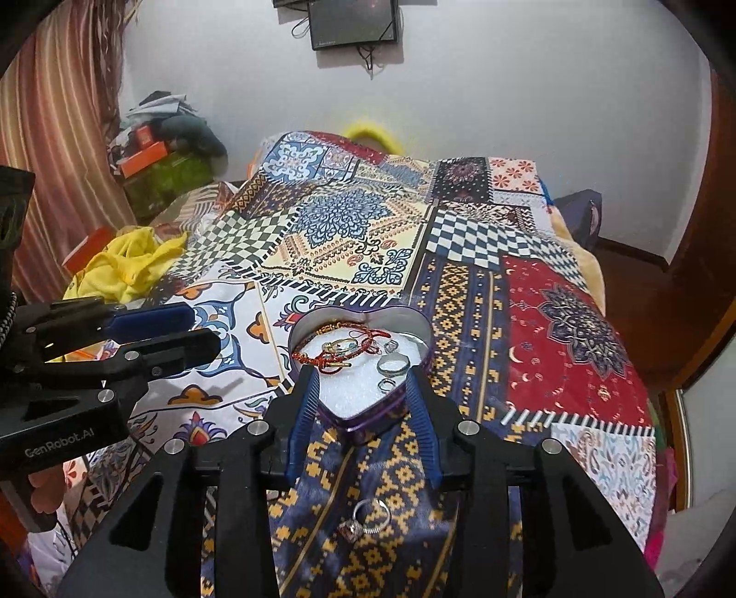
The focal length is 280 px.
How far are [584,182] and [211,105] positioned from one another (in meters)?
2.155

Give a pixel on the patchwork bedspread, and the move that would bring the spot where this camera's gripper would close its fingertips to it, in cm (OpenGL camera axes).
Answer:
(349, 229), offset (-1.2, 12.2, -19.0)

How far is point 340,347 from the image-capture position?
0.659 ft

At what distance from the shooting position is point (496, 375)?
185 millimetres

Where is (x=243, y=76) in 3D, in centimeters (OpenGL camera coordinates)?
(-63.5, 124.7, -108.2)

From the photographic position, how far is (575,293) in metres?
0.252

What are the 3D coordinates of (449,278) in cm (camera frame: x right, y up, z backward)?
(8.5, 2.4, -25.8)

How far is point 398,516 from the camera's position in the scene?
0.409 ft

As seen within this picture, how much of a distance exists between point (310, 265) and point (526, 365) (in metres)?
0.231

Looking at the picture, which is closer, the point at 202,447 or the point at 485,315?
the point at 202,447

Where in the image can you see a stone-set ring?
(365, 517)

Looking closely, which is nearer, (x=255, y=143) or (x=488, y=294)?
(x=488, y=294)

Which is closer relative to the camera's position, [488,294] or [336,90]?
[488,294]

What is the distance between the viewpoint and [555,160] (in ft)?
3.381

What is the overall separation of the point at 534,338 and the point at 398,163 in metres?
0.639

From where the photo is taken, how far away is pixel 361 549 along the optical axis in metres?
0.113

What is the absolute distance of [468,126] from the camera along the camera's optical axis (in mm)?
1080

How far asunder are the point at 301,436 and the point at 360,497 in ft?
0.299

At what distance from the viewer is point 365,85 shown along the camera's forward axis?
1.057 metres
